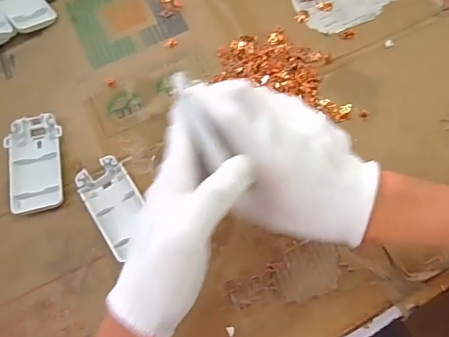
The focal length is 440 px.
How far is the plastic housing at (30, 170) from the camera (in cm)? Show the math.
Edges: (31, 116), (40, 212)
Real span ≈ 9.4 cm
Span in pixels = √((40 - 31)² + (212 - 116)²) = 96 px
Distance from the camera = focal length × real span / span in pixels = 440 × 9.4 / 96 = 43.1 cm
